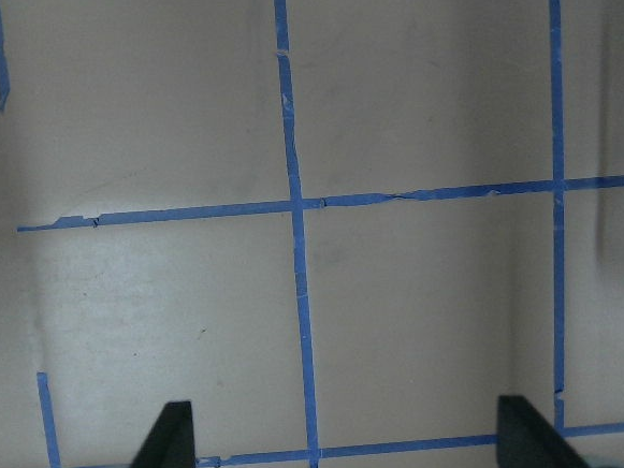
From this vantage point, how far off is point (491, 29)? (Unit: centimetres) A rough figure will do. Roughly 43 cm from the viewpoint.
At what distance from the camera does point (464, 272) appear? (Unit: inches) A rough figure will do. It's about 18 in away.
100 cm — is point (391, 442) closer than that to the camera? Yes.
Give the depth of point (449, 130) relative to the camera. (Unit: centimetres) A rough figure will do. It's about 44 cm away.
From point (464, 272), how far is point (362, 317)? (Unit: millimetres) Close to 103 mm.
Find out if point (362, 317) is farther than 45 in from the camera No.
